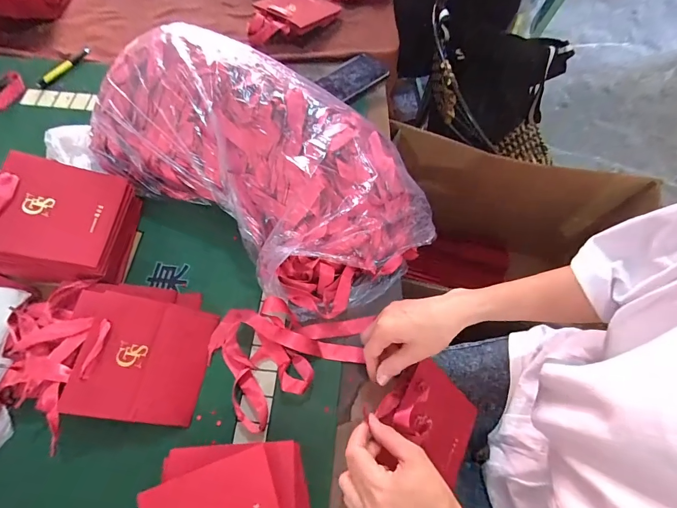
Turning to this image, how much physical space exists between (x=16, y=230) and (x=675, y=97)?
197.0 centimetres

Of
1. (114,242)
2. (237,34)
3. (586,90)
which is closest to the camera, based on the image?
(114,242)

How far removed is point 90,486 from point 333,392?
0.987 ft

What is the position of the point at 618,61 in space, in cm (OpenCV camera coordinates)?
(109.8, -75.6, 138.3)

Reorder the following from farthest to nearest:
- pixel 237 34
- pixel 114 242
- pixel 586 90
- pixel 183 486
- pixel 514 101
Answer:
pixel 586 90
pixel 514 101
pixel 237 34
pixel 114 242
pixel 183 486

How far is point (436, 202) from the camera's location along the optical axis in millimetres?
940

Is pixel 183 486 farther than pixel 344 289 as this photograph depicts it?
No

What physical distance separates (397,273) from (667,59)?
167.9cm

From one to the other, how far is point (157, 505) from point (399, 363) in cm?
29.3

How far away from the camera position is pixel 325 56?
2.287 feet

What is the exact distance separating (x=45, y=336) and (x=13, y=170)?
0.725 feet

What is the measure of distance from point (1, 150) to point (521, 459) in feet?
3.003

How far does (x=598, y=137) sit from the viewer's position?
47.98 inches

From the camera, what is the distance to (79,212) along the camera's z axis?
0.476 metres

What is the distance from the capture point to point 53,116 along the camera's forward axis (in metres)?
0.625

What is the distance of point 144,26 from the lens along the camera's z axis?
761 mm

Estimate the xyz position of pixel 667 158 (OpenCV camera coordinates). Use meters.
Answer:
(1.108, -0.323, 1.189)

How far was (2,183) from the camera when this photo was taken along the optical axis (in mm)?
441

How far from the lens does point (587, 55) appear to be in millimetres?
1373

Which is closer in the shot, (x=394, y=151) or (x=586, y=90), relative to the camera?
(x=394, y=151)

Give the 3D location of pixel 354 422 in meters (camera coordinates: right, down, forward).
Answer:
(0.020, 0.214, 0.448)

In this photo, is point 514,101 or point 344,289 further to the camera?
point 514,101

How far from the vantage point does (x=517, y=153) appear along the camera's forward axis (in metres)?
0.916
